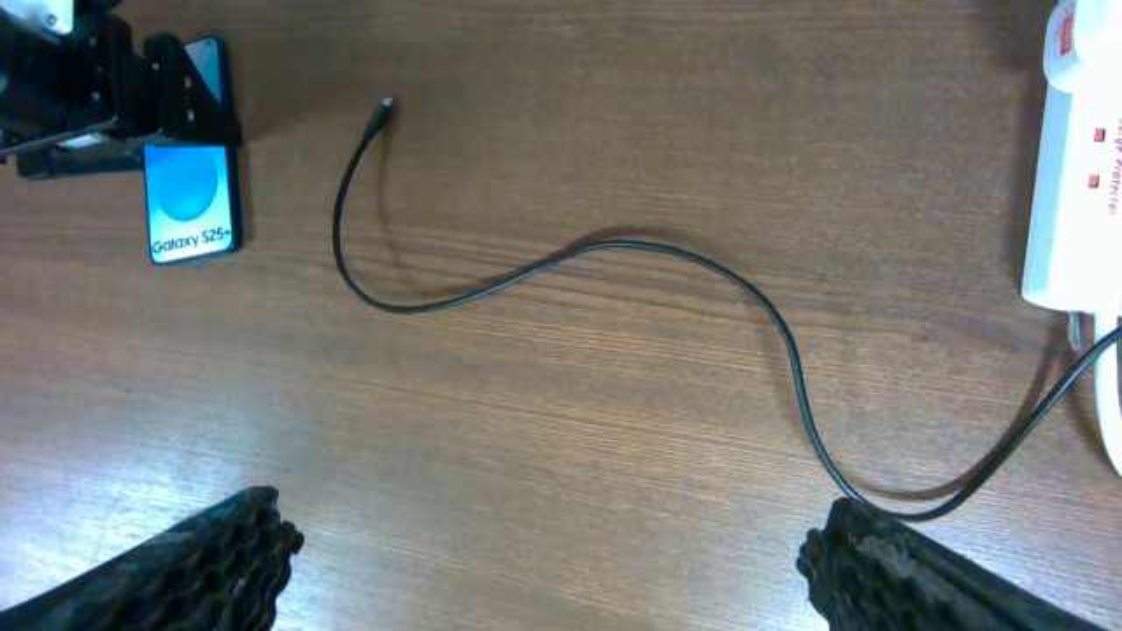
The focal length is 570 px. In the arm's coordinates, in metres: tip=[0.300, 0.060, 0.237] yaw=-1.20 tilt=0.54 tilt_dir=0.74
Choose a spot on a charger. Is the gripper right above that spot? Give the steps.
Charger: at (1073, 256)
Where the gripper would land: (646, 405)
Offset right in the picture: about 0.207 m
Offset up in the picture: about 0.078 m
Picture right, in the arm's axes = (cos(yaw), sin(yaw)) = (cos(-1.20), sin(-1.20)) = (0.362, -0.932)
Picture up, in the arm's axes = (-sin(yaw), cos(yaw)) = (0.932, 0.362)
Move = offset right * picture right + offset up * picture up = 0.207 * (0.362, -0.932) + 0.078 * (0.932, 0.362) = (0.148, -0.165) m
Target = tip + move = (0.300, 0.060) + (0.148, -0.165) = (0.448, -0.105) m
Distance to move = sqrt(0.148^2 + (-0.165)^2) = 0.222 m
Lined up (within 0.02 m)? 0.222 >= 0.02, so no
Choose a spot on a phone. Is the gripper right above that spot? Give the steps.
Phone: at (188, 169)
Where the gripper would land: (646, 405)
Offset right in the picture: about -0.322 m
Offset up in the picture: about 0.158 m
Picture right, in the arm's axes = (cos(yaw), sin(yaw)) = (cos(-1.20), sin(-1.20)) = (0.362, -0.932)
Picture up, in the arm's axes = (-sin(yaw), cos(yaw)) = (0.932, 0.362)
Move = offset right * picture right + offset up * picture up = -0.322 * (0.362, -0.932) + 0.158 * (0.932, 0.362) = (0.031, 0.357) m
Target = tip + move = (0.300, 0.060) + (0.031, 0.357) = (0.331, 0.417) m
Distance to move = sqrt(0.031^2 + 0.357^2) = 0.358 m
Lined up (within 0.02 m)? 0.358 >= 0.02, so no
